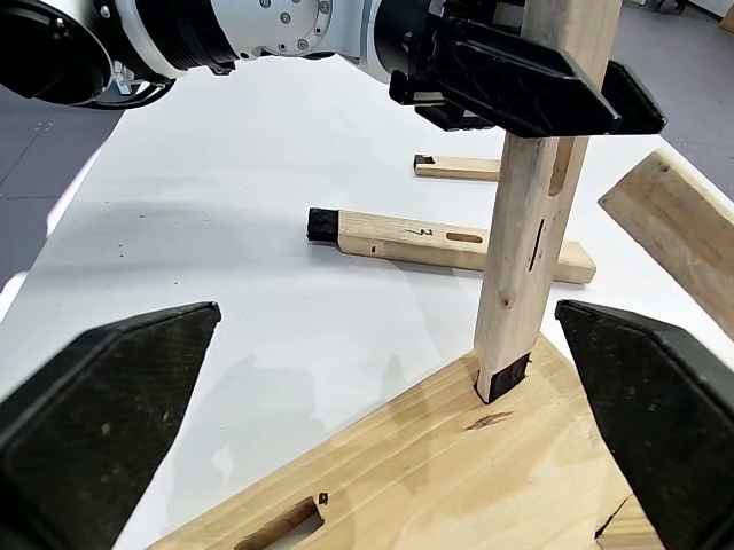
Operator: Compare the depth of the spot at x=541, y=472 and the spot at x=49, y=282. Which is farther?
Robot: That would be the spot at x=49, y=282.
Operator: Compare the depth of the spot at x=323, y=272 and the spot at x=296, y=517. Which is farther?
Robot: That would be the spot at x=323, y=272.
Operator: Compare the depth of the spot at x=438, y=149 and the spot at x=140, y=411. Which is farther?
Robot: That would be the spot at x=438, y=149.
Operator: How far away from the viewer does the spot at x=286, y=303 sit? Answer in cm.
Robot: Estimated at 26.7 centimeters.
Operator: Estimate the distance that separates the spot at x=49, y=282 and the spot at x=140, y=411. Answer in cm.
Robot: Estimated: 27.5 centimeters.
